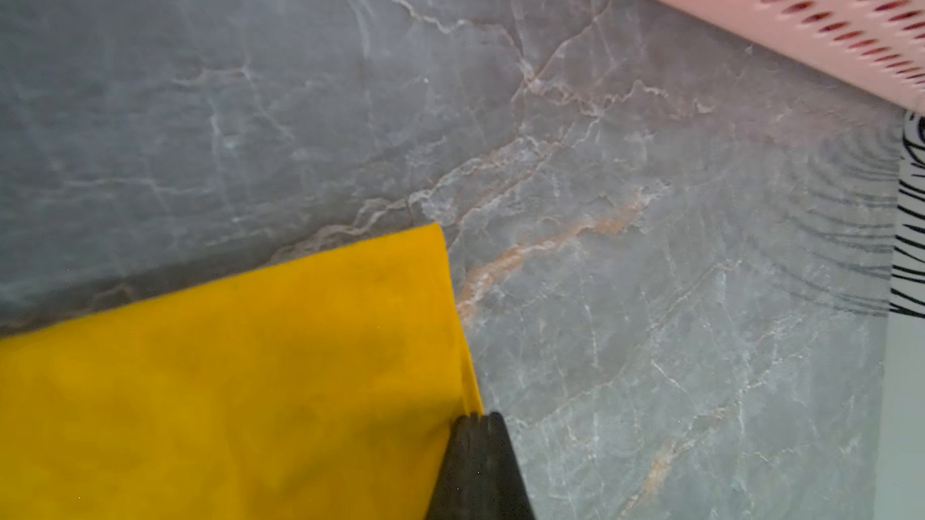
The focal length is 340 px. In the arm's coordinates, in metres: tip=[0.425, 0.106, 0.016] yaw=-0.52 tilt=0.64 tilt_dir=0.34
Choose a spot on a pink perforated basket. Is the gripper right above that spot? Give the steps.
Pink perforated basket: pixel (861, 4)
Where the gripper would land: (471, 422)
Error right in the image ~ 0.131 m
Error up in the image ~ 0.128 m
Image right, in the arm's axes = (cos(yaw), sin(yaw)) = (cos(-0.52), sin(-0.52)) = (0.868, -0.497)
Image up, in the arm's axes = (-sin(yaw), cos(yaw)) = (0.497, 0.868)
Move = error right * image right + error up * image up = 0.131 * (0.868, -0.497) + 0.128 * (0.497, 0.868) = (0.177, 0.046) m
Target = tip + move = (0.425, 0.106) + (0.177, 0.046) = (0.602, 0.152) m
Distance to move = sqrt(0.177**2 + 0.046**2) = 0.183 m
Lined up (within 0.02 m)? 0.183 >= 0.02, so no
